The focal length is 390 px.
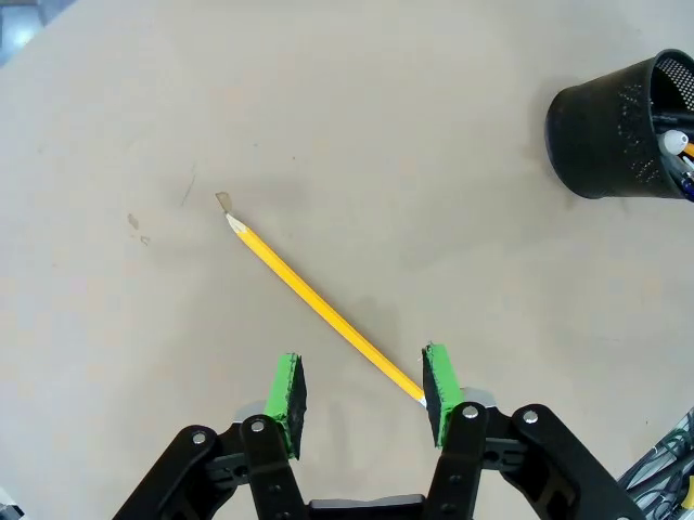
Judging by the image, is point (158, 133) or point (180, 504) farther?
point (158, 133)

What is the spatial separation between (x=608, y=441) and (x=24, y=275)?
492 millimetres

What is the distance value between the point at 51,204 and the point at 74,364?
11.0 cm

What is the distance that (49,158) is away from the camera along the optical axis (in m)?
0.198

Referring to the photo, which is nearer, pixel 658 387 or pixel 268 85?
pixel 268 85

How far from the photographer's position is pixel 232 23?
0.198m

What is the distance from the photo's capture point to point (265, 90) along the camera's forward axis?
207 mm

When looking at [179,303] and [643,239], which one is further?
[643,239]

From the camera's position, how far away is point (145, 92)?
19.9 cm

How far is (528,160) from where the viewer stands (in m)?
0.228

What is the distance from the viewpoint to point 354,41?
207 millimetres

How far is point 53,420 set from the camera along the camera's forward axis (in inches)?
8.84

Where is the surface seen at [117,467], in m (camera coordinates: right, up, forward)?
(-0.174, -0.154, 0.235)

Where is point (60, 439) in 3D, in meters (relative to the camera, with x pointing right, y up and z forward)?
(-0.225, -0.137, 0.227)

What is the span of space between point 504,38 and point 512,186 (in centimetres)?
10.1

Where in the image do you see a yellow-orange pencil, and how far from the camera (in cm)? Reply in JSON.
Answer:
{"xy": [322, 309], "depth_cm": 22.5}

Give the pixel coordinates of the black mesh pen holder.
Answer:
(620, 132)

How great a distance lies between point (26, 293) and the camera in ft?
0.685

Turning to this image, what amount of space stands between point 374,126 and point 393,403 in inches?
6.81
